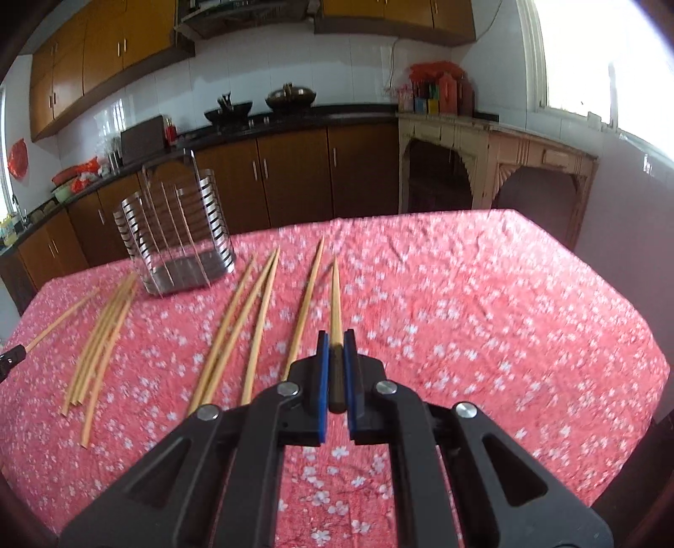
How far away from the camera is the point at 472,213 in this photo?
467 mm

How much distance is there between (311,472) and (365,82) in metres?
2.13

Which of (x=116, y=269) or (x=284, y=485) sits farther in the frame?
(x=116, y=269)

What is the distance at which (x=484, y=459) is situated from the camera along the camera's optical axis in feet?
0.13

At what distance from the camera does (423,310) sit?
0.26 metres

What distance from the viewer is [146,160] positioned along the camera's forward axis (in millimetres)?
1178

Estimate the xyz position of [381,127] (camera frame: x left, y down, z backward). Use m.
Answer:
(-0.250, -0.822, -1.261)

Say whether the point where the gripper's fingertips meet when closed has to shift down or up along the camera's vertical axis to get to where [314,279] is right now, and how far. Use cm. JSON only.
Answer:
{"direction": "up", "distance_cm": 3.1}

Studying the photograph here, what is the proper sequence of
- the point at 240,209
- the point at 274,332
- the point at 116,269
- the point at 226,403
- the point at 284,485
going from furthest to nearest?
1. the point at 240,209
2. the point at 116,269
3. the point at 274,332
4. the point at 226,403
5. the point at 284,485

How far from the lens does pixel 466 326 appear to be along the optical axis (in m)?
0.23

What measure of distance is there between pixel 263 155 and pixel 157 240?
115.6 cm

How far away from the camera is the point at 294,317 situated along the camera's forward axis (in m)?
0.26

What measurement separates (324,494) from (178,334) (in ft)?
0.72

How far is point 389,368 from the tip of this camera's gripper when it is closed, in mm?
97

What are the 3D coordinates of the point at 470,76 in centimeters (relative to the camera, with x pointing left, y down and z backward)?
(-104.1, -153.4, -135.4)

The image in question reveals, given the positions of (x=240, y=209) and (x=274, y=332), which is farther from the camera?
(x=240, y=209)

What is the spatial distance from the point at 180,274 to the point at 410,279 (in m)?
0.30

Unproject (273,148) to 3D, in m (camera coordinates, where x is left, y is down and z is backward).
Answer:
(0.334, -0.675, -1.237)

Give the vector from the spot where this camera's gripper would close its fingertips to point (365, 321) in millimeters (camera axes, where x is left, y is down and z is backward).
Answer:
(-28, 10, -124)

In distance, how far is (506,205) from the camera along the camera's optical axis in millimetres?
810

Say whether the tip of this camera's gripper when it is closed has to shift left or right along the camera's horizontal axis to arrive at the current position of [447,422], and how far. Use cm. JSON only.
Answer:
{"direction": "right", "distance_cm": 3.1}

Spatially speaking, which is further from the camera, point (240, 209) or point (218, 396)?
point (240, 209)

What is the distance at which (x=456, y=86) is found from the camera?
1294mm

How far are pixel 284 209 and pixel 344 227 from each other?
1120 mm

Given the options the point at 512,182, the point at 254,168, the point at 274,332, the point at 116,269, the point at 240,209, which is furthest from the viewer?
the point at 240,209

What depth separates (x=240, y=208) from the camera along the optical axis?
1.40 metres

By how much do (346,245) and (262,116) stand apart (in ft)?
4.71
